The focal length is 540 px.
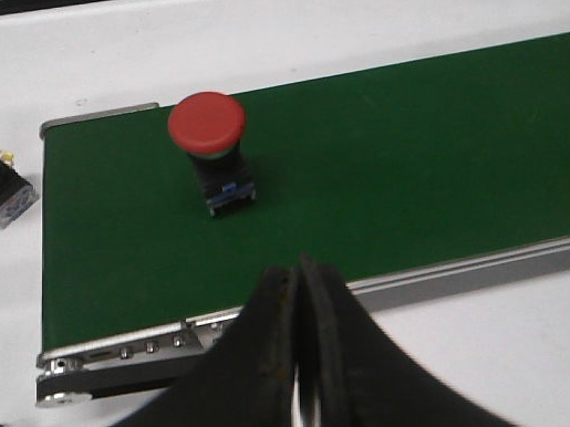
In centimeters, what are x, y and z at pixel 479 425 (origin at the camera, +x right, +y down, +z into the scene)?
(2.2, 2.4, 6.4)

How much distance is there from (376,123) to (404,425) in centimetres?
30.4

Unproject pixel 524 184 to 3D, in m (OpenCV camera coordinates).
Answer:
(0.146, -0.018, 0.330)

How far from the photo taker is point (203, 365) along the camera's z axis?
79 mm

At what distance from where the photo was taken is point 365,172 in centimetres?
33.7

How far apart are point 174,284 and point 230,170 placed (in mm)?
74

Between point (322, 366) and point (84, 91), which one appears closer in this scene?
point (322, 366)

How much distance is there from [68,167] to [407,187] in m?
0.213

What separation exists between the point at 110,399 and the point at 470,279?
9.70 inches

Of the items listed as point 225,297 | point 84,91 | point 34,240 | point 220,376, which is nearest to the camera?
point 220,376

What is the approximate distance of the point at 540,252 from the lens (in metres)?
0.328

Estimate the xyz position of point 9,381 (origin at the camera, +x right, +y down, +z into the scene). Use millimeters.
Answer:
(-175, 106, 359)

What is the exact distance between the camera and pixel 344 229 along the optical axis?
0.321 meters

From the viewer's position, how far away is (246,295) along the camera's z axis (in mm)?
306

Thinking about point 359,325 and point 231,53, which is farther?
point 231,53

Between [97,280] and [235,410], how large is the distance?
10.43 inches

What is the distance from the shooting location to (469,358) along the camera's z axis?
0.356 m

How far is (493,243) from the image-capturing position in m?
0.313

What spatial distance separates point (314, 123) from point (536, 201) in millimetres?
144

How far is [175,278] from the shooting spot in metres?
0.312

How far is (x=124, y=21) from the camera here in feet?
1.603

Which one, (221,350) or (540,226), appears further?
(540,226)

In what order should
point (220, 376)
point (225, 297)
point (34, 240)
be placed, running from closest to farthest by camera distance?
point (220, 376) < point (225, 297) < point (34, 240)
